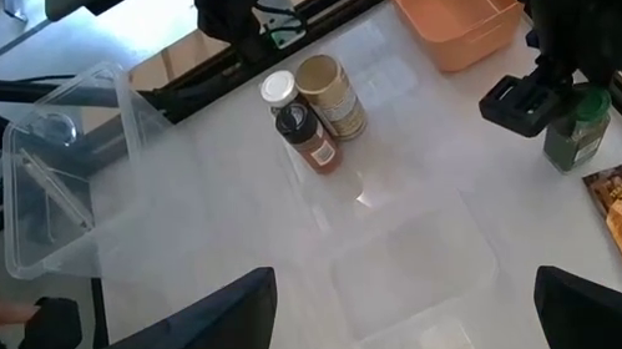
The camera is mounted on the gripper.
You're looking through the wrist camera. How would you move to aim straight at the tan-lidded jar at 323,82? Tell me briefly.
That's 2.7 inches to the left and 1.3 inches up.
From the wrist camera view, how far is the barcoded jar at 298,125 from the fingertips? Tell me briefly.
About 15.3 inches.
Which direction and how far sideways to align the fingertips with the green-lidded jar at 576,131? Tell me briefly.
Roughly 7.3 inches to the right for the green-lidded jar at 576,131.
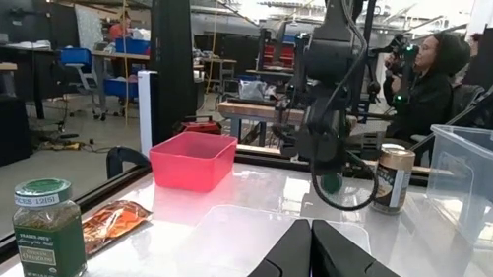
From the wrist camera view, how far is the green-lidded jar from the fingertips? Tell me briefly.
About 11.8 inches.
Which direction and how far sideways to align the fingertips with the green lid? Tell me briefly.
Roughly 9.1 inches to the left for the green lid.
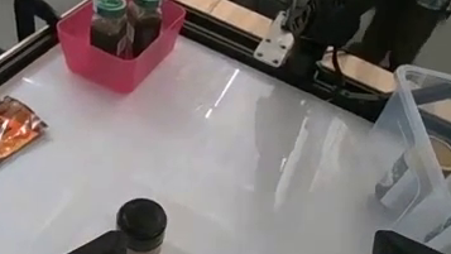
From the wrist camera view, how far is the spice jar at 142,214 from the fingertips? Tell me briefly.
About 10.4 inches.
